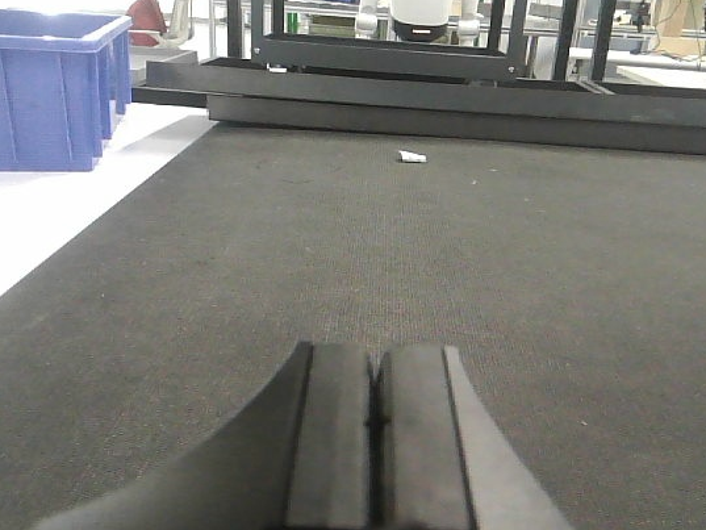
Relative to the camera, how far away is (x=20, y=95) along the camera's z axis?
2.673 feet

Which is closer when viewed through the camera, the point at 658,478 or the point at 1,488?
the point at 1,488

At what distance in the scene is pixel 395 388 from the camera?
0.325ft

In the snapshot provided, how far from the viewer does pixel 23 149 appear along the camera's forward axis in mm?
844

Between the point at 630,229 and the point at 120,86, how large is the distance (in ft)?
2.85

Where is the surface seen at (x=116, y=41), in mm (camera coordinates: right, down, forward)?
(-391, -371, 1080)

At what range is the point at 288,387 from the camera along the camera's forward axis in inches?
3.90

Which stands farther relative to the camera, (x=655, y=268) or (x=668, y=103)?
(x=668, y=103)

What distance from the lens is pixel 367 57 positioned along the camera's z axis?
166.2 centimetres

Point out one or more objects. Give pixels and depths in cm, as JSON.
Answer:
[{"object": "white scrap", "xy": [410, 157], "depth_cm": 85.1}, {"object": "dark mat", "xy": [588, 293], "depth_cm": 50.5}]

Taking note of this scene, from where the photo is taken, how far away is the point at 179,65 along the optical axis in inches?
38.55

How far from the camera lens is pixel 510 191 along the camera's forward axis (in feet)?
2.46

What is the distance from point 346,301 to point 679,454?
23.0cm

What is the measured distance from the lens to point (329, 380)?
102 mm

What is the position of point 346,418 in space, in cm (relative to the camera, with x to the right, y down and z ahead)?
(-0.1, 2.2, 9.2)

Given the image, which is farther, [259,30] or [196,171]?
[259,30]

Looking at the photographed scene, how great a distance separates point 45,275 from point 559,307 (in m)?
0.38

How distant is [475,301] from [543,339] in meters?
0.06
